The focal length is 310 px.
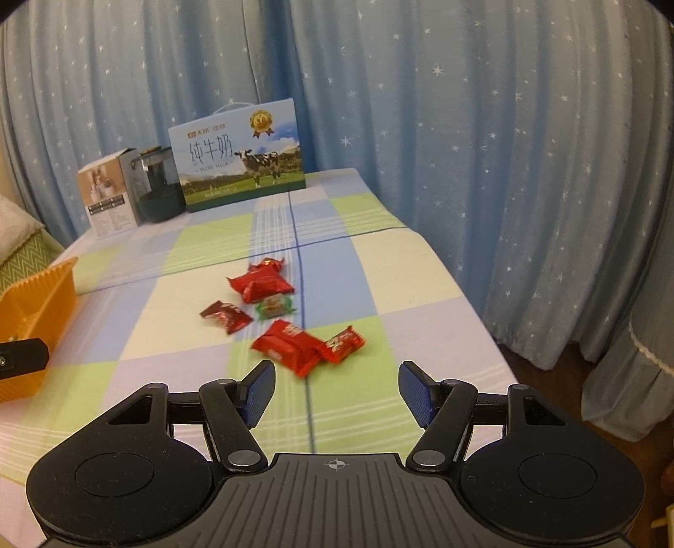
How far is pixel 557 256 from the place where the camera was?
82.7cm

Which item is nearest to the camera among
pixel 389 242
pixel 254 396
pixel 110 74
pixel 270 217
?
pixel 254 396

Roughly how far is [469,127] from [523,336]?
31.78 inches

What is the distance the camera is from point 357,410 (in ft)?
0.756

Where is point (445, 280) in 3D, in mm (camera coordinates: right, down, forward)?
(127, -13, 348)

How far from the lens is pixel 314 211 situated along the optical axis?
0.541 metres

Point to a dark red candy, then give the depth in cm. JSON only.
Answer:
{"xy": [227, 316], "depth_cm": 31.5}

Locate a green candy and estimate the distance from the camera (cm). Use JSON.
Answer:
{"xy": [274, 306], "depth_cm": 32.5}

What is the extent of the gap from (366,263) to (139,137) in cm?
94.3

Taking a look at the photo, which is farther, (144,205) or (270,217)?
(144,205)

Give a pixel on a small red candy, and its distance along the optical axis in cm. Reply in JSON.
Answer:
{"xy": [343, 344], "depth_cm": 26.6}

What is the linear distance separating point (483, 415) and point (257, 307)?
295 millimetres

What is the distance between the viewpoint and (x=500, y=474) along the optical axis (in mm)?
48

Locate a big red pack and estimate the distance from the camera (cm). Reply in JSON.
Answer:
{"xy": [261, 287], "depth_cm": 34.4}

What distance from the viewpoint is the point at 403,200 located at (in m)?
0.850

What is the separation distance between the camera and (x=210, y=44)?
2.186ft

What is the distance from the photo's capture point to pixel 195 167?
0.588 metres

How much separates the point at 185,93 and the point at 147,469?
101.3 cm

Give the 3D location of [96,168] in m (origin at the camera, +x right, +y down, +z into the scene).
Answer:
(-0.546, -0.281, 0.529)

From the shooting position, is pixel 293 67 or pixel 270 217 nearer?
pixel 270 217

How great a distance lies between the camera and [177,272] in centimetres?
43.1
